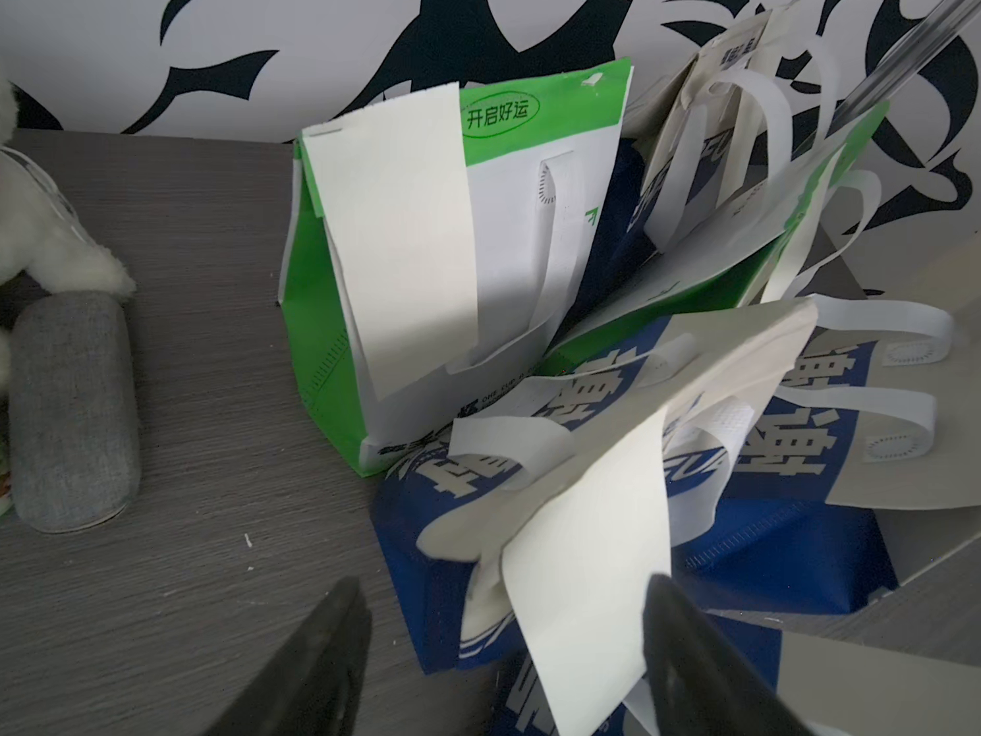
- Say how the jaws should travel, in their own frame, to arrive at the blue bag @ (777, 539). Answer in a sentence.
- Using the gripper's own axes, the move from the fingertips to the blue bag @ (777, 539) is 196 mm right, 161 mm down and 158 mm forward.
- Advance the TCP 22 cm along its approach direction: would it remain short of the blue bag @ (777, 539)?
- No.
